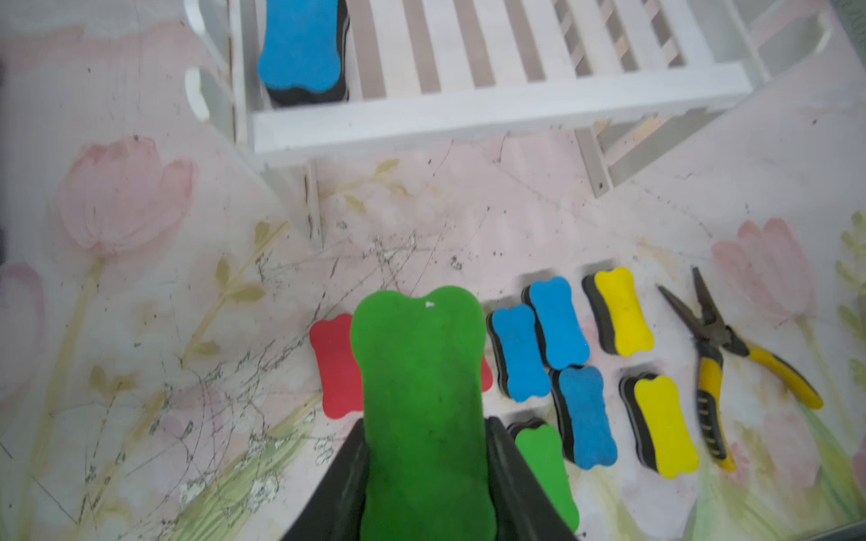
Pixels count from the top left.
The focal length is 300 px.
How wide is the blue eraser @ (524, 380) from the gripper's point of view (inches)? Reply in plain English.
roughly 1.4 in

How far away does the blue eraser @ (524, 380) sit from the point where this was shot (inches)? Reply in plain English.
I'd estimate 9.7 in.

